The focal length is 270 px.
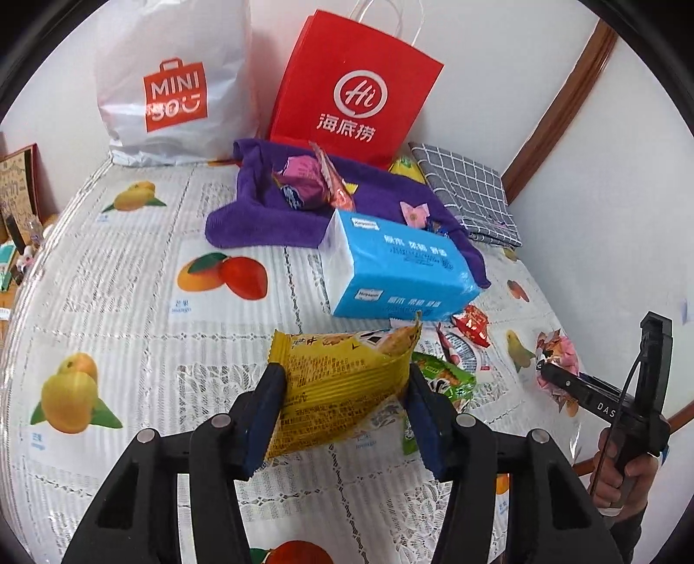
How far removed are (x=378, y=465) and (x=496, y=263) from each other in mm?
455

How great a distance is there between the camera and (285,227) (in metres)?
0.255

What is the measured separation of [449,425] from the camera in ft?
0.233

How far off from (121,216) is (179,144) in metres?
0.142

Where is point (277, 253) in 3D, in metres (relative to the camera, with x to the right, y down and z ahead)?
(-0.066, -0.049, 0.262)

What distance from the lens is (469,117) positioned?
47.9cm

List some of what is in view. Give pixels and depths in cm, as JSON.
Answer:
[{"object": "fruit-print tablecloth", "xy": [129, 303], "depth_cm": 16.7}, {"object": "blue tissue pack", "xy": [399, 269], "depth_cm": 22.1}, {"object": "yellow snack packet", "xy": [342, 382], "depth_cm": 9.5}]

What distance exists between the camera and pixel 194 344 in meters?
0.174

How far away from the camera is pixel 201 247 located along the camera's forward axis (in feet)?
0.748

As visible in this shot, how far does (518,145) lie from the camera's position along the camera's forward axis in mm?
564

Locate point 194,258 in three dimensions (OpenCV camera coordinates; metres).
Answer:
(-0.136, -0.040, 0.218)

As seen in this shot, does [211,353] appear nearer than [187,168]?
Yes

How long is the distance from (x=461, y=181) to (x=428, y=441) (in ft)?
2.025

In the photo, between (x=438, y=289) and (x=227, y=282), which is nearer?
(x=227, y=282)

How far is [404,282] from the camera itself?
0.224 metres

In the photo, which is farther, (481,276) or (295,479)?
(481,276)

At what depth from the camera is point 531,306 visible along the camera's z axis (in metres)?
0.428

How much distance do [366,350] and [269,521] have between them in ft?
0.424
